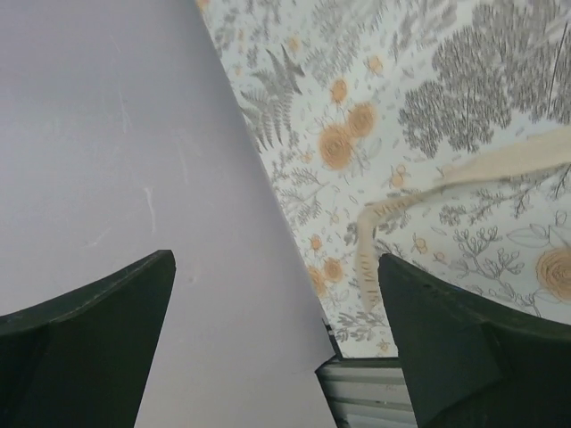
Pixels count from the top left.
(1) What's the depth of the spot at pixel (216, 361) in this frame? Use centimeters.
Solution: 39 centimetres
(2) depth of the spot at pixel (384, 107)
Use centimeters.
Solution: 31 centimetres
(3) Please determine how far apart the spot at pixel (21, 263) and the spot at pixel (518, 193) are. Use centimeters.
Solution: 42 centimetres
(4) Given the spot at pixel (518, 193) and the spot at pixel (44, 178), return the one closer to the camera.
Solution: the spot at pixel (518, 193)
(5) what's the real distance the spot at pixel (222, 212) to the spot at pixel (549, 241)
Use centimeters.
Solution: 34 centimetres
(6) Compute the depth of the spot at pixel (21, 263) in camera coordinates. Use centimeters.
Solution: 32 centimetres
